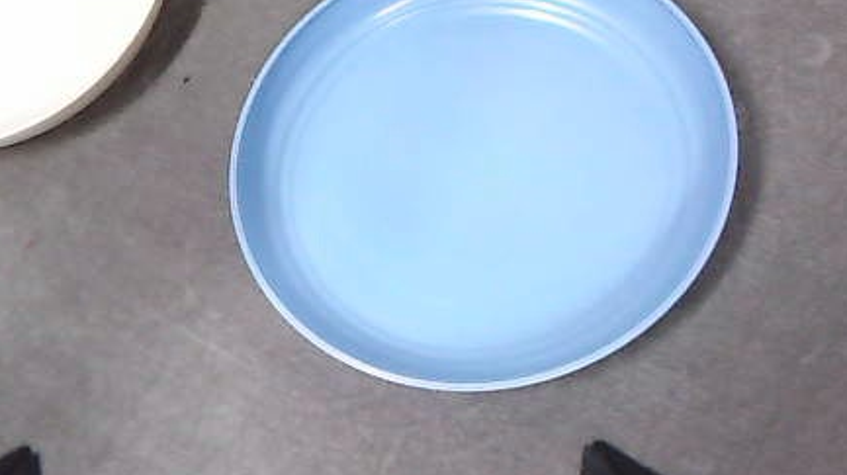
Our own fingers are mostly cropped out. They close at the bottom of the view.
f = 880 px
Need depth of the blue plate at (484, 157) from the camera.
Approximately 37.6 cm.
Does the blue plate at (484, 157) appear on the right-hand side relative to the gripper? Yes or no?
Yes
